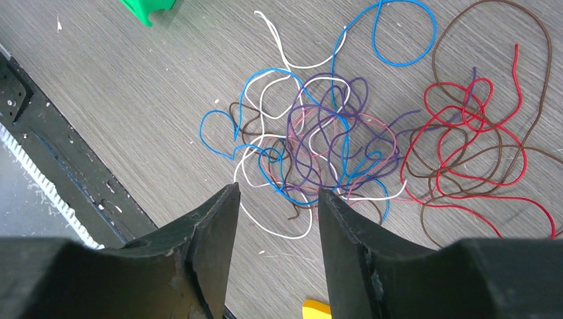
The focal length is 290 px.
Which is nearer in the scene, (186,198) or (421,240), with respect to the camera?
(421,240)

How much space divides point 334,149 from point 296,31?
5.05 inches

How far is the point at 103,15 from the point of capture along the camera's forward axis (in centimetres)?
37.7

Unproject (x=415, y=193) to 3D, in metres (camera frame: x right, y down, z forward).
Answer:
(0.130, 0.032, 0.279)

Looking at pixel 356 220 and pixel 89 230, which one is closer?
pixel 356 220

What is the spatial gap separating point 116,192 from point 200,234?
39.1 centimetres

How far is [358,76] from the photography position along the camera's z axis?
282 mm

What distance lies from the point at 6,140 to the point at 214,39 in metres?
0.419

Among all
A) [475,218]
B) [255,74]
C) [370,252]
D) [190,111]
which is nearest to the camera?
[370,252]

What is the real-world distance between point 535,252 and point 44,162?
1.899 ft

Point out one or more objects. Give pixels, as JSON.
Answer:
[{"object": "cables", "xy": [332, 139]}]

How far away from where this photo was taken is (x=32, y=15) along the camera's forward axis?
0.419 m

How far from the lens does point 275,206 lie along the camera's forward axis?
0.330 metres

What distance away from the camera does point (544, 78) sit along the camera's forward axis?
235 millimetres

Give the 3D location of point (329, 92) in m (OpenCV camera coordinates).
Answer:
(0.048, -0.069, 0.294)

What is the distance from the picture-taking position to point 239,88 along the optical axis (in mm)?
325

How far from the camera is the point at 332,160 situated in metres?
0.302

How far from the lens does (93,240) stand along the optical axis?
0.432 m
